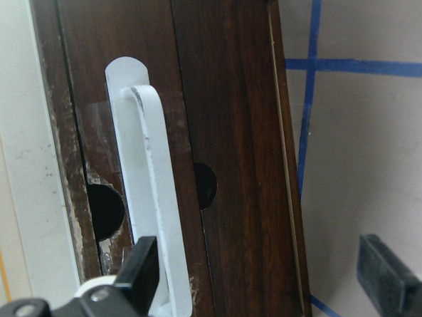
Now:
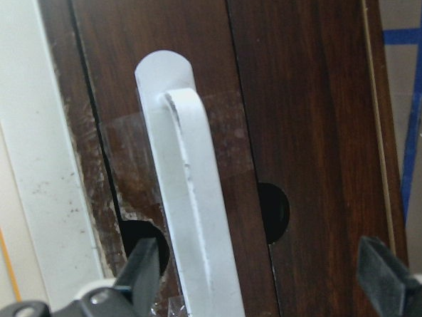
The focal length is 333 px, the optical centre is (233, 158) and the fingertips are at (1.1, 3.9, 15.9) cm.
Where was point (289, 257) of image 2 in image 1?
[216, 221]
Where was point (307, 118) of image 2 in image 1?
[231, 117]
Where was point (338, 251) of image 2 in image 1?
[252, 218]
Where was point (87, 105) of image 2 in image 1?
[66, 92]
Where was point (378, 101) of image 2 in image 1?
[281, 109]
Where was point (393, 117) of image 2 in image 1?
[291, 121]
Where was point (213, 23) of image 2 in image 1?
[164, 40]
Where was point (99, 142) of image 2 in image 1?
[74, 121]
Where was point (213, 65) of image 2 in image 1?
[163, 71]
